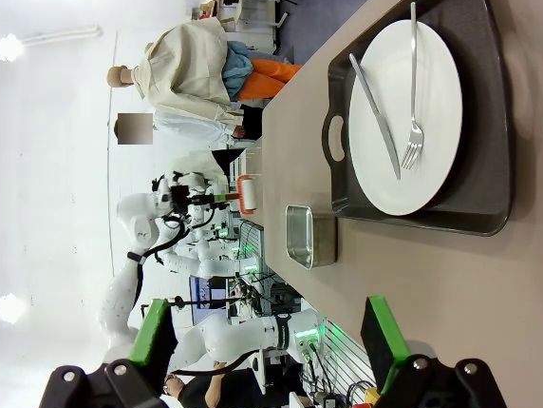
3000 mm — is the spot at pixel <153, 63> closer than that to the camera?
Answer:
Yes
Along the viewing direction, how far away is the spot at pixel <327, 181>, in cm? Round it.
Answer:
Approximately 71 cm
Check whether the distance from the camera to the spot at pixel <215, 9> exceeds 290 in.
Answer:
No
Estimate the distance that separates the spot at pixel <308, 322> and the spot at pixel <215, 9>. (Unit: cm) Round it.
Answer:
Approximately 350 cm
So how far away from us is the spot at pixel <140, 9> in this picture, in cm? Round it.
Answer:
Approximately 341 cm
